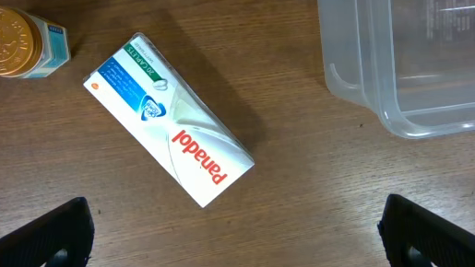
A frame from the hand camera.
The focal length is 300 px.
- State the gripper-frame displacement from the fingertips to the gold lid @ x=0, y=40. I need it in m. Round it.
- The move is 0.13 metres to the left, 0.03 metres up and 0.09 metres forward.
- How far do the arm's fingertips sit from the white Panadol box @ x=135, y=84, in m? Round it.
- 0.13 metres away.
